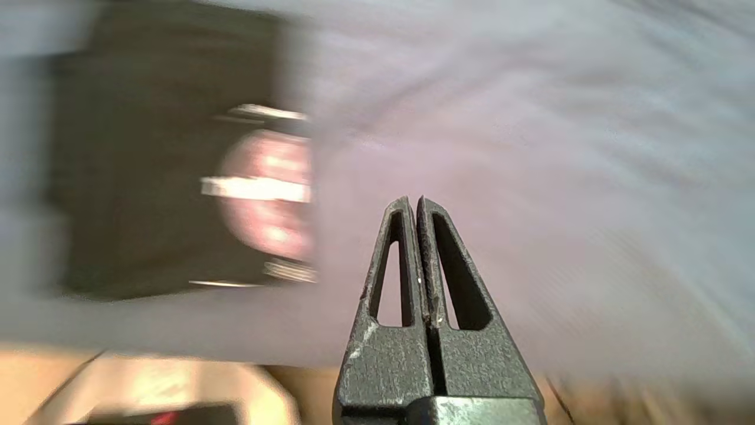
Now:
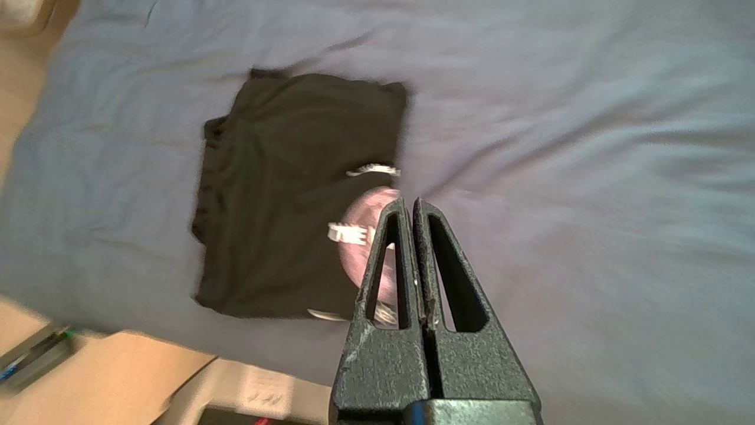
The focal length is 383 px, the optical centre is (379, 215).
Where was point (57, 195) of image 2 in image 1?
out of view
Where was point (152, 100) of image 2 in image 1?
out of view
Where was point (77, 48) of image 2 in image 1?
out of view
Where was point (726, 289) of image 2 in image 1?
[572, 206]
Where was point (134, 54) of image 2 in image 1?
out of view
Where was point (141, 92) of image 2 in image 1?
out of view
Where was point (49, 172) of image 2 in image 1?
out of view
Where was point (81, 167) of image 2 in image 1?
out of view
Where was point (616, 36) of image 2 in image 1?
out of view
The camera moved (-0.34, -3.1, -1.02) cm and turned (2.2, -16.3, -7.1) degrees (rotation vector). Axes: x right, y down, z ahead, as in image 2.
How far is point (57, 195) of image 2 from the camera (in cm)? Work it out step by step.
In image 1: out of view, so can't triangulate
Depth by eye ~ 52.2 cm
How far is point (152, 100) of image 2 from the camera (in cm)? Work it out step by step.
In image 1: out of view, so can't triangulate
Depth by eye ~ 55.2 cm
